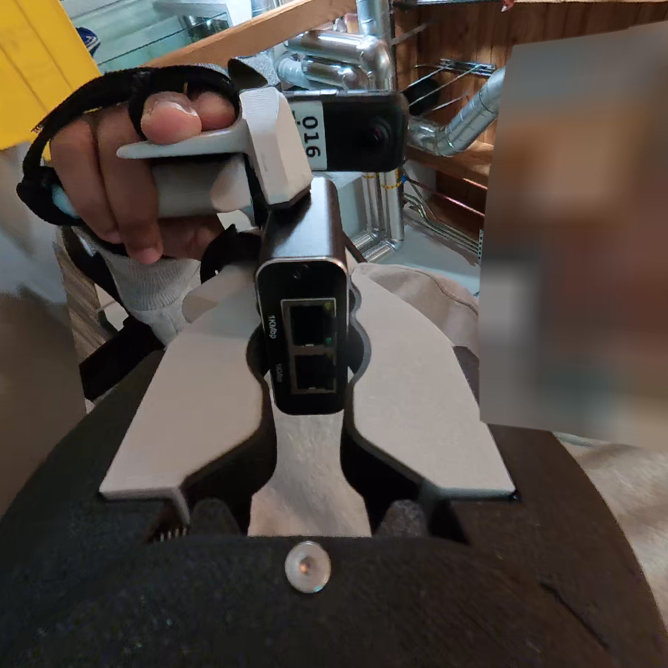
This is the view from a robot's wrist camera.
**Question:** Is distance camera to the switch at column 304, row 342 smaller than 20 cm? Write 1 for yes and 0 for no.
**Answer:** 1

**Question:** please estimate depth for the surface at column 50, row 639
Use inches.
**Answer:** around 1.8 in

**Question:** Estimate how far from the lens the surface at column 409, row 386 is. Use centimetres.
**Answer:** around 8.5 cm

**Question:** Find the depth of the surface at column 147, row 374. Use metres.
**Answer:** around 0.085 m

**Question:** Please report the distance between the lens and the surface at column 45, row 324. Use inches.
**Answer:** around 7.6 in

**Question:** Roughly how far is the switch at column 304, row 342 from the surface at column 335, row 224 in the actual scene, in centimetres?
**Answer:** around 3.2 cm

